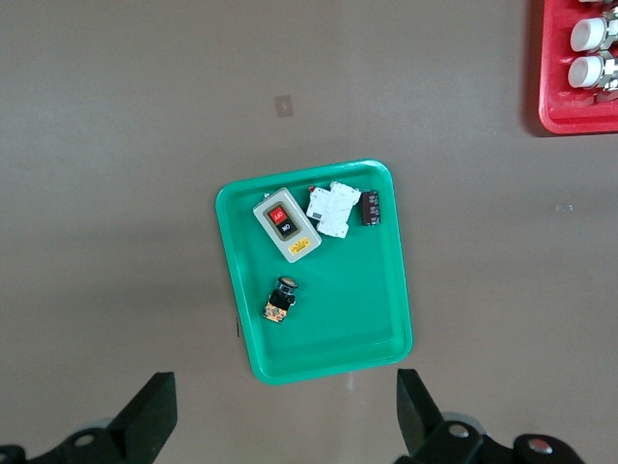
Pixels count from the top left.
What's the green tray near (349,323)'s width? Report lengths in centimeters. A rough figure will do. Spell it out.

twenty-seven centimetres

